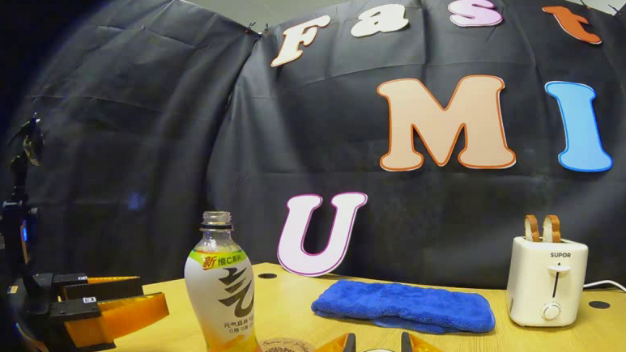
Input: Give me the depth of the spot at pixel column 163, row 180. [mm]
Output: I'd estimate 909 mm.
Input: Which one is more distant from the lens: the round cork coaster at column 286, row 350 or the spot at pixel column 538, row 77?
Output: Looks like the spot at pixel column 538, row 77.
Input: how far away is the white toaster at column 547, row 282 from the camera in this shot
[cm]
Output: The camera is 26.1 cm from the white toaster at column 547, row 282.
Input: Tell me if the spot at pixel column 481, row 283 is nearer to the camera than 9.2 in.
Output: nope
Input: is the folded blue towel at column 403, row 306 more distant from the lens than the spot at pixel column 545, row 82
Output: nope
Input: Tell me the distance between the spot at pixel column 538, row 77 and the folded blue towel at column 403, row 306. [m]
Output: Roughly 0.802 m in a straight line.
